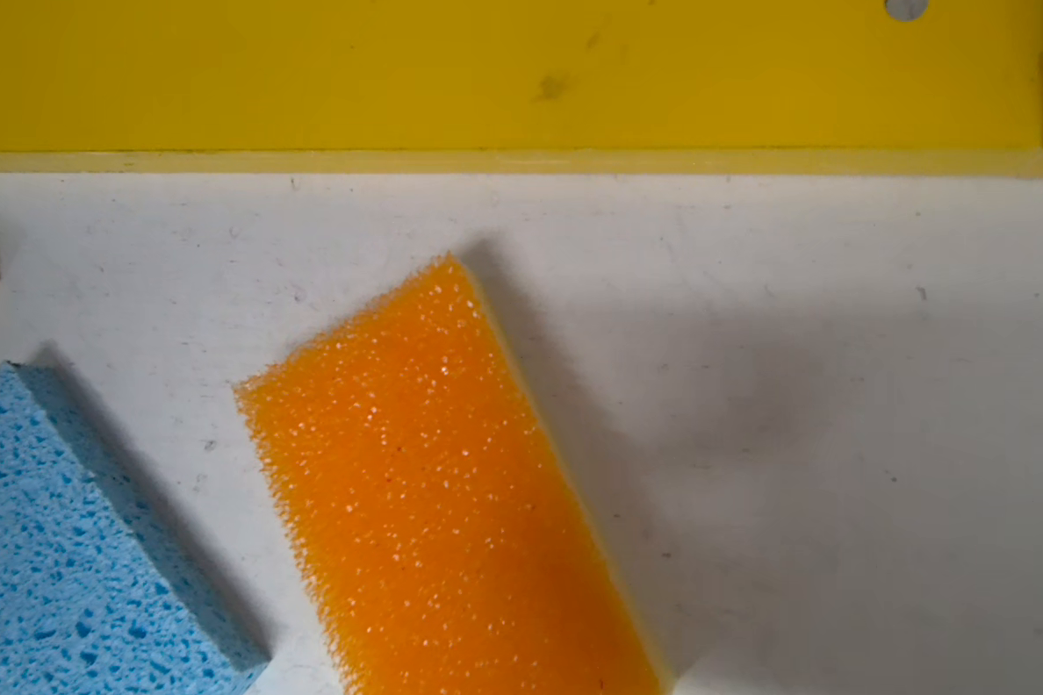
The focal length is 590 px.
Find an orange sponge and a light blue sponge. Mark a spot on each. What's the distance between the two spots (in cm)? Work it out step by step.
Orange sponge: at (492, 654), depth ≈ 13.7 cm
Light blue sponge: at (83, 654), depth ≈ 16.3 cm
Difference across the image ≈ 11.7 cm
Depth difference = 16.3 − 13.7 = 2.6 cm
Distance = √(difference across the image² + depth difference²) = √(11.7² + 2.6²) = 12.0 cm
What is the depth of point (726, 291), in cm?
15.6
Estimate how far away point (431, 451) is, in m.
0.146
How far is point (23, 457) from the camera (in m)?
0.173
